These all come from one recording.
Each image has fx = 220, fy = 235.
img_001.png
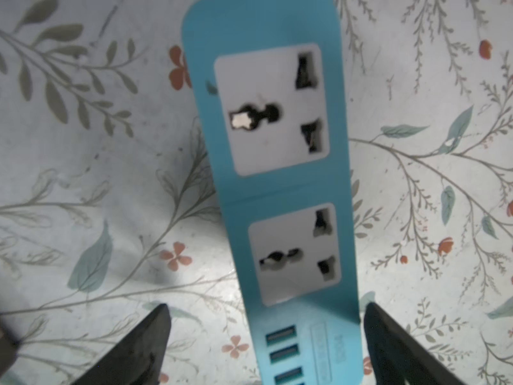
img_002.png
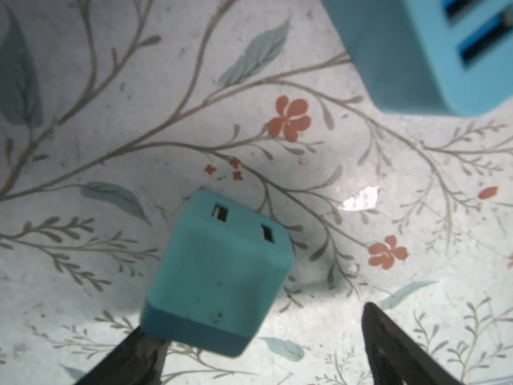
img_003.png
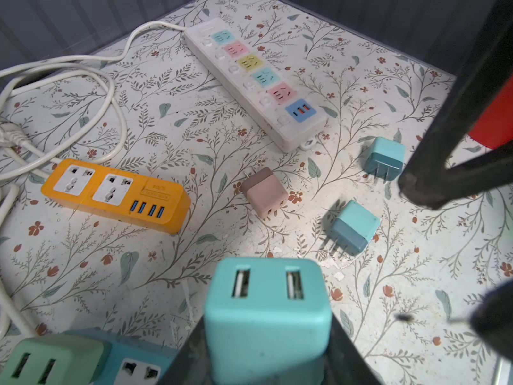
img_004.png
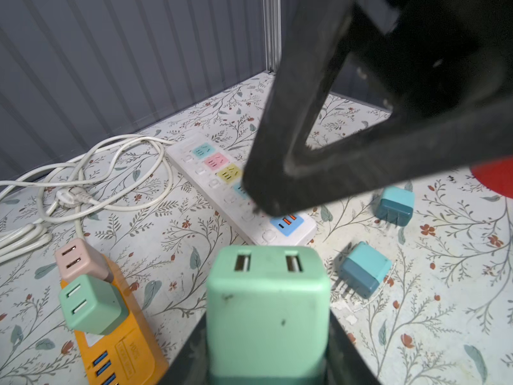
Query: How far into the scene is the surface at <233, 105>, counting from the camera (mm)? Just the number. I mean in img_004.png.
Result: 569
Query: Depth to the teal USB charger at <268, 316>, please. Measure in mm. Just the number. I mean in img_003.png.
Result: 65
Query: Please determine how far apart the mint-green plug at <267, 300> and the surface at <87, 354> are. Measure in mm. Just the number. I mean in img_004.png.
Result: 242
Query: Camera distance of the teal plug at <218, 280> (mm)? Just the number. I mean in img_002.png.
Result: 68
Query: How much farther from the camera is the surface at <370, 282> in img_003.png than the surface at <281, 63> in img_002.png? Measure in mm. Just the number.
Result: 162
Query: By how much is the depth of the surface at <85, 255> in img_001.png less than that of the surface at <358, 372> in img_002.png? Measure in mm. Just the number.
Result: 27
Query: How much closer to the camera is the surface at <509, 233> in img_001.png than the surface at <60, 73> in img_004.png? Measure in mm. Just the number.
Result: 286
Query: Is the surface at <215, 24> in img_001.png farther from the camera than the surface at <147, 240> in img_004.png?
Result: No.
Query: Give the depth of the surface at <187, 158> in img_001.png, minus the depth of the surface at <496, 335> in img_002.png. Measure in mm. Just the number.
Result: -22
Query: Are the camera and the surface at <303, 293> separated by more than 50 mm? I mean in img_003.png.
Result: Yes.
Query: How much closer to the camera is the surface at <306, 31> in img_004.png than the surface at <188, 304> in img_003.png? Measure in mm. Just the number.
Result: 182
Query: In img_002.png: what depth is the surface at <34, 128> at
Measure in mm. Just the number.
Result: 78
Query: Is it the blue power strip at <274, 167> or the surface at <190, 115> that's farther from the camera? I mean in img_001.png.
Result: surface at <190, 115>
